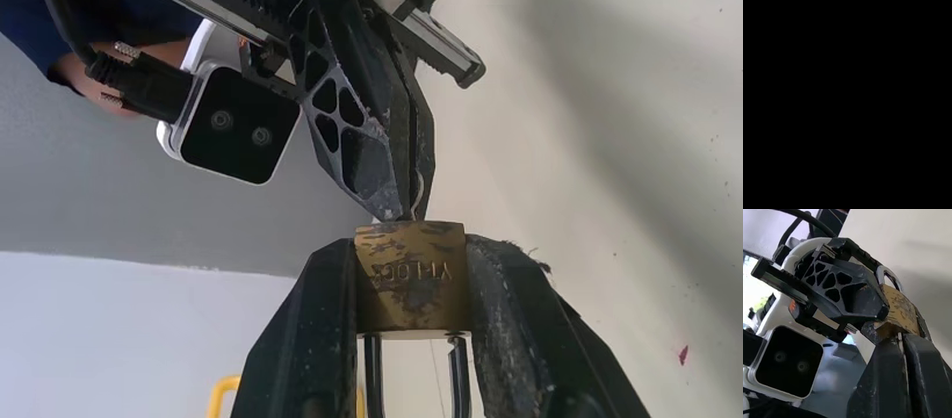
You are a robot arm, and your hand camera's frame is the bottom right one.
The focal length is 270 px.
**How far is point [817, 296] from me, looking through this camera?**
That's 13.6 cm.

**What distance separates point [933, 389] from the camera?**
About 6.2 cm from the camera.

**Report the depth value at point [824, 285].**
Approximately 12.8 cm.

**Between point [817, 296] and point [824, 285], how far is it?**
Best guess: 1.0 cm.

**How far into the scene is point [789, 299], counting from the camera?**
Roughly 18.4 cm.

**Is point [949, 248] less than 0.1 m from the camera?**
No.

